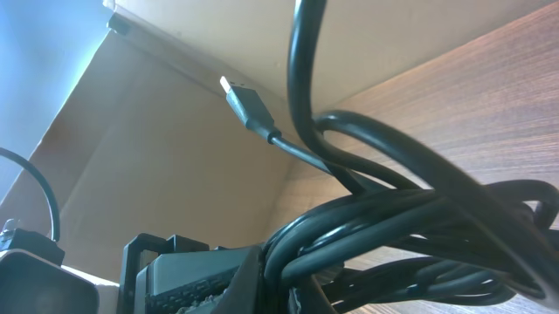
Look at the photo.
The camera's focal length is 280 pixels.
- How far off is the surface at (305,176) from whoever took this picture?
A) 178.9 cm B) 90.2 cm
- B
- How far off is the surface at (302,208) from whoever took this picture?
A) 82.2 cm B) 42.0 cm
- A
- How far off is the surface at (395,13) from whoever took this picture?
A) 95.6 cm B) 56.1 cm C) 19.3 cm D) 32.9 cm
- B
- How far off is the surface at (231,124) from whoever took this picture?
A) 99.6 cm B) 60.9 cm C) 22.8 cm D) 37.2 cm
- A
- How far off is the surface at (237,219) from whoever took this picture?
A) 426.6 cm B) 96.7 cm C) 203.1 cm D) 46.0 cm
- B
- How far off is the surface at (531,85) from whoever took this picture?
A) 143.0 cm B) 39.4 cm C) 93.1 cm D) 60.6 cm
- B
